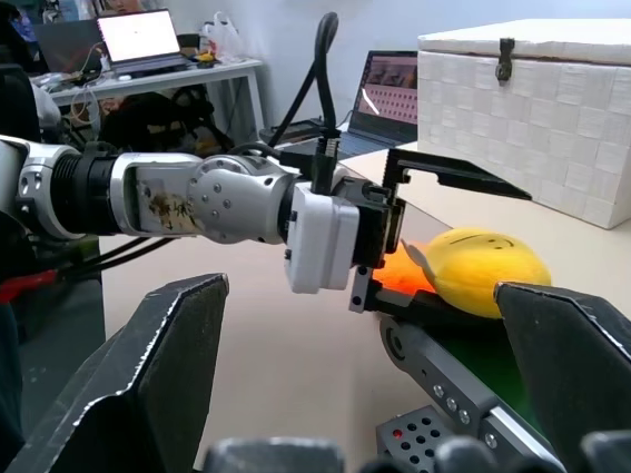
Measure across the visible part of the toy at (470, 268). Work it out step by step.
True size: about 5.9 cm
Edge pixels: (437, 290), (515, 239)
Size in pixels = sqrt((515 - 437)^2 + (290 - 239)^2) = 93 px
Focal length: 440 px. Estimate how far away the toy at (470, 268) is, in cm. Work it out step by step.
Distance = focal length * true size / size in pixels = 440 * 5.9 / 93 = 27.9 cm
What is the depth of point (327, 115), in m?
0.239
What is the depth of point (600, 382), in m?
0.067
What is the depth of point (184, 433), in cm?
7.1
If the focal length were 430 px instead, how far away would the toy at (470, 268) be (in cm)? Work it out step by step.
Distance = focal length * true size / size in pixels = 430 * 5.9 / 93 = 27.3 cm
